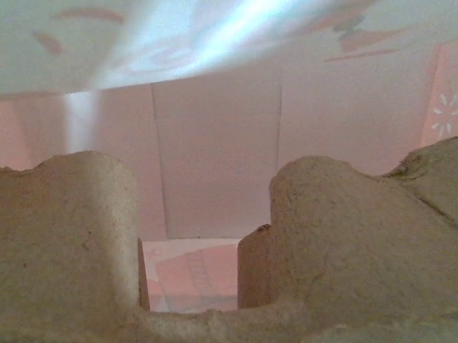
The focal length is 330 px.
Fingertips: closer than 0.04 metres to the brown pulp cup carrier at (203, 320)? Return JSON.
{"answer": true}
